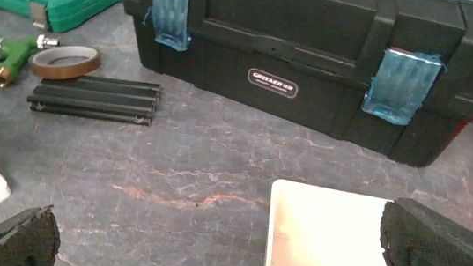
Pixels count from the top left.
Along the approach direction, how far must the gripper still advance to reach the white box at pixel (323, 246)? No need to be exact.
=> 14 cm.
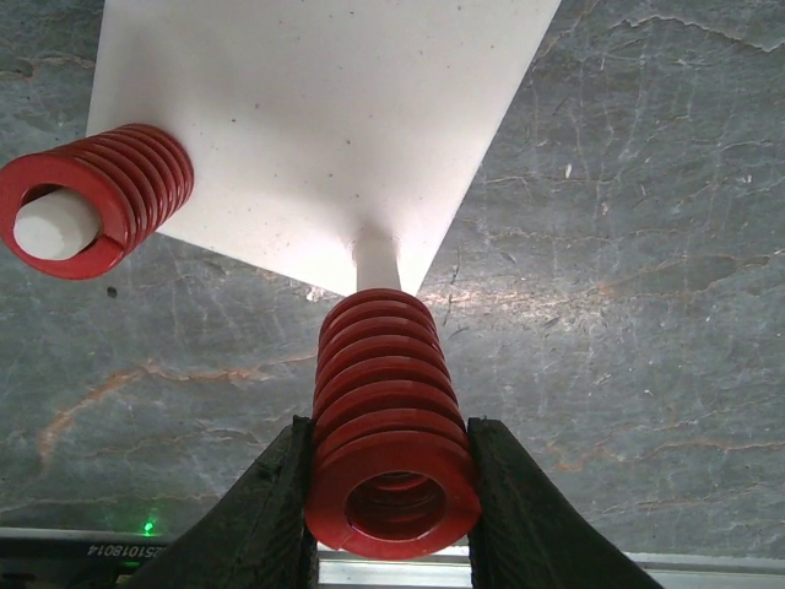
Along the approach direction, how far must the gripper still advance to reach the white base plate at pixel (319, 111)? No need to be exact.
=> 9 cm.
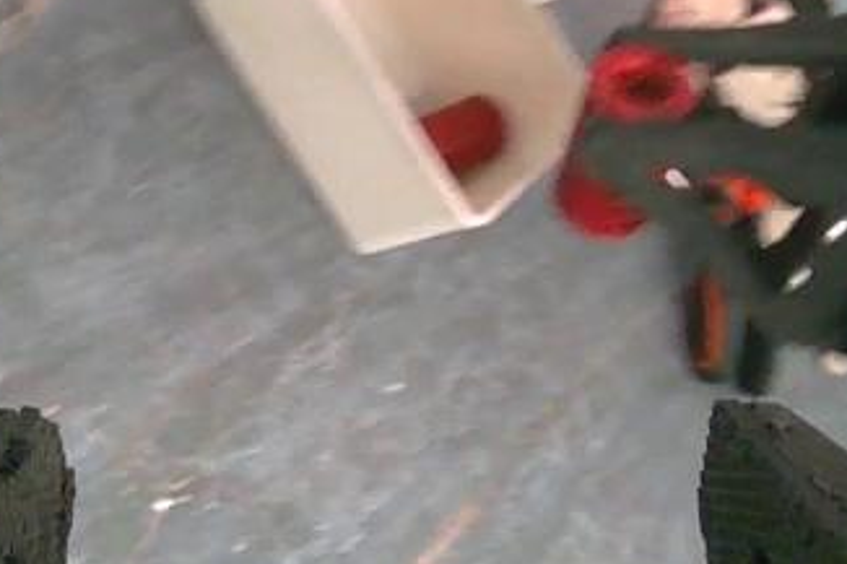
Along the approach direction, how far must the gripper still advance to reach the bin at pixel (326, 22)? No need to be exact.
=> 28 cm.
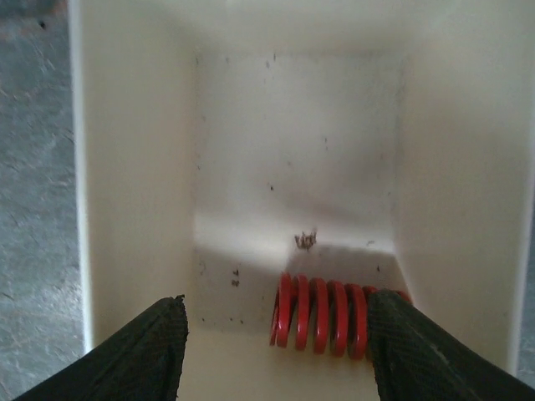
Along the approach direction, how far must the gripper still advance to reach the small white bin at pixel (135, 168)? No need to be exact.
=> 3 cm.
